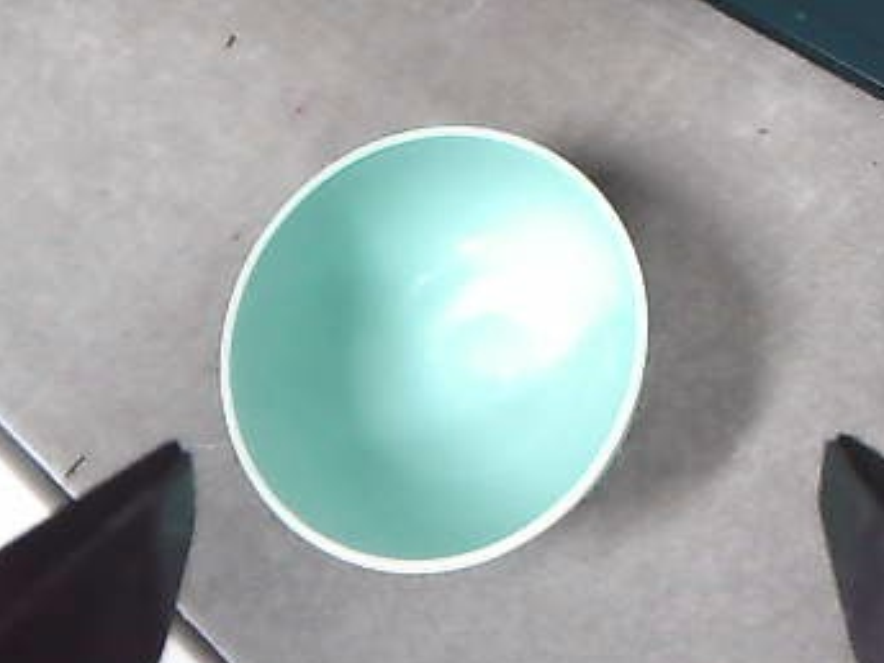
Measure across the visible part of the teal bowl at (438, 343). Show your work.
Actual size ≈ 12.1 cm
Edge pixels: (434, 129), (434, 571)
Size in pixels = 571 − 129 = 442 px
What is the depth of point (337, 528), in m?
0.301
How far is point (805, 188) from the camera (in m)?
0.350
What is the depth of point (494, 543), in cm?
28.4
